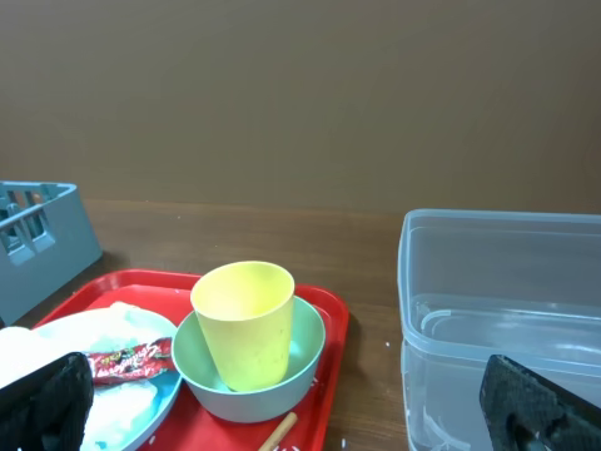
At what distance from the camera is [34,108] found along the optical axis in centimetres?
71.3

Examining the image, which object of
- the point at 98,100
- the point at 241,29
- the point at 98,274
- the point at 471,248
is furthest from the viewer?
the point at 98,100

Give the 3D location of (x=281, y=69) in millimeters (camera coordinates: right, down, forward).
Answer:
(-28, -220, 571)

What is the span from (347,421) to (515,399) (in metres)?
0.243

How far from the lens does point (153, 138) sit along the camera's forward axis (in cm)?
67.4

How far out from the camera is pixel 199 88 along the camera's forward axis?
0.615 m

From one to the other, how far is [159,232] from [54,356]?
28.7 centimetres

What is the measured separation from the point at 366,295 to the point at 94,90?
0.559 metres

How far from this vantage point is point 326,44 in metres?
0.541

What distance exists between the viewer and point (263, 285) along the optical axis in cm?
33.6

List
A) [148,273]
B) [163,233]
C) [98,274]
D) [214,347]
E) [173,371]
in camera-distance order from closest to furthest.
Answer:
[214,347], [173,371], [148,273], [98,274], [163,233]

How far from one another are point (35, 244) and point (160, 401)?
10.77 inches

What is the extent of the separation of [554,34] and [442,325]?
0.362 meters

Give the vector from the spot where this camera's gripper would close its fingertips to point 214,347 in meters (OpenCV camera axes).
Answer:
(-0.058, 0.053, 0.195)

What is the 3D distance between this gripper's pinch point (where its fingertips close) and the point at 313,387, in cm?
24.8

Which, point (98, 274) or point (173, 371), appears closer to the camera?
point (173, 371)

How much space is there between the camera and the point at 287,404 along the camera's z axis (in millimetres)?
291

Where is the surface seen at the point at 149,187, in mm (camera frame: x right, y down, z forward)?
(-272, -69, 722)

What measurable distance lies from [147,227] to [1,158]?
0.414 metres

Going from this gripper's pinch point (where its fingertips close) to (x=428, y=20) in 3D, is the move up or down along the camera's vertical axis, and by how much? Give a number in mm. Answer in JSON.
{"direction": "up", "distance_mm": 285}

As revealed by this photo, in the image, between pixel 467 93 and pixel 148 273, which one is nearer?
pixel 148 273

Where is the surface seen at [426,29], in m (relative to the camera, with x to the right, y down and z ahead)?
(0.155, -0.242, 0.504)

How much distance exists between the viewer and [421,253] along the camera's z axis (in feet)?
1.264

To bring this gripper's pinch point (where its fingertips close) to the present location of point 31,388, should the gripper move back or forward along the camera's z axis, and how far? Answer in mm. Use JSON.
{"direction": "back", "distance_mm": 23}

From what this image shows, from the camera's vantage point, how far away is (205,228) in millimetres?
615

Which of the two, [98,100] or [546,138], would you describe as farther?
[98,100]

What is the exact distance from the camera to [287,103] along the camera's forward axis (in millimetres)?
590
